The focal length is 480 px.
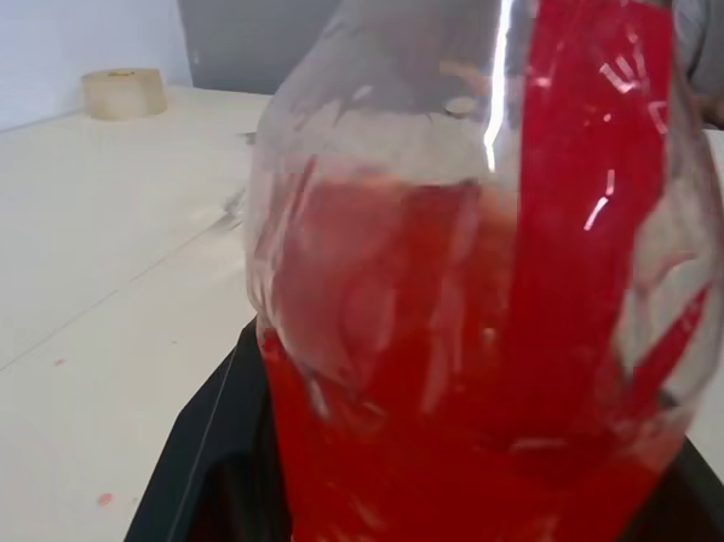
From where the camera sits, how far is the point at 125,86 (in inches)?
21.90

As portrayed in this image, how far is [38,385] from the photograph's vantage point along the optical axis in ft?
0.674

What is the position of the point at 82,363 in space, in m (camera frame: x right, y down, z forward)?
(-0.127, 0.042, 0.215)

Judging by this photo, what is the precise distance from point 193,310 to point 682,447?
22.1 cm

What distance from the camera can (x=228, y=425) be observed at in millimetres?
62

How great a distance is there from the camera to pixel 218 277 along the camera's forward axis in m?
0.271

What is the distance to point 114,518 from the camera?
0.153m

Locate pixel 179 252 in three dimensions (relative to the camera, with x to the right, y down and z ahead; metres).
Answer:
(-0.113, -0.011, 0.295)

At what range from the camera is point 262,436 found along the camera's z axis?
0.063 metres

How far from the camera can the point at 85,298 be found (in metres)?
0.257

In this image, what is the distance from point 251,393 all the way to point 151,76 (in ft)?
2.064

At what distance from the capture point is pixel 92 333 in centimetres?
23.2

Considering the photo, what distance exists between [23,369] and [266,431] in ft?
0.677

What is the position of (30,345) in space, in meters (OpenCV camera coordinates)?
(-0.160, 0.036, 0.227)

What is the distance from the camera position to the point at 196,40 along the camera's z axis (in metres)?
0.729

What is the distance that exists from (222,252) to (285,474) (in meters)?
0.243

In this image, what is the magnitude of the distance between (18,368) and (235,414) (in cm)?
20.7
